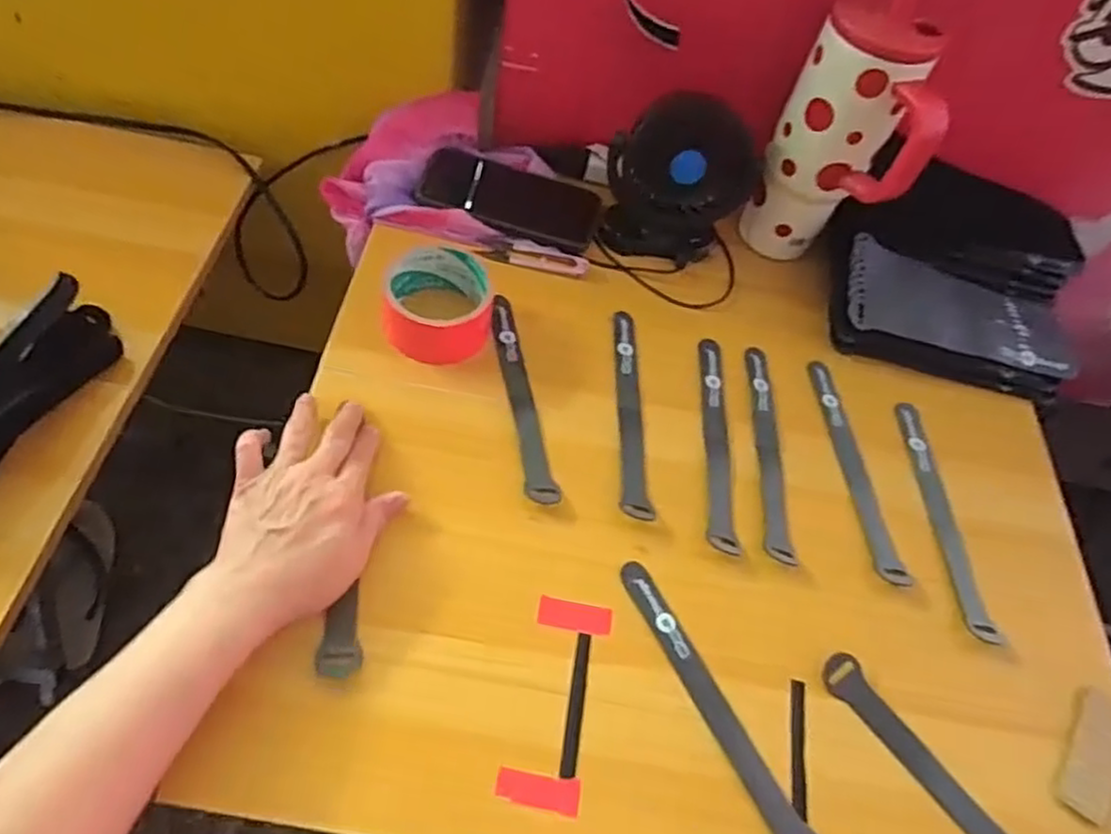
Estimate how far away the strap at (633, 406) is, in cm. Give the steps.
Opposite edges: (616, 312), (638, 519)
Real span ≈ 16.4 cm
Span in pixels = √((638 − 616)² + (519 − 312)²) = 208 px
Focal length ≈ 710 px
Depth = focal length × real span ÷ span in pixels = 710 × 16.4 ÷ 208 = 56.0 cm
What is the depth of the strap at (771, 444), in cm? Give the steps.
Opposite edges: (751, 348), (782, 565)
Real span ≈ 17.1 cm
Span in pixels = √((782 − 751)² + (565 − 348)²) = 219 px
Depth = focal length × real span ÷ span in pixels = 710 × 17.1 ÷ 219 = 55.4 cm
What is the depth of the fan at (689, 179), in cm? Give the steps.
Opposite edges: (679, 91), (679, 265)
Real span ≈ 15.0 cm
Span in pixels = 265 − 91 = 174 px
Depth = focal length × real span ÷ span in pixels = 710 × 15.0 ÷ 174 = 61.2 cm
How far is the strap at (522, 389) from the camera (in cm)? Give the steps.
Opposite edges: (494, 299), (549, 506)
Real span ≈ 16.7 cm
Span in pixels = √((549 − 494)² + (506 − 299)²) = 214 px
Depth = focal length × real span ÷ span in pixels = 710 × 16.7 ÷ 214 = 55.4 cm
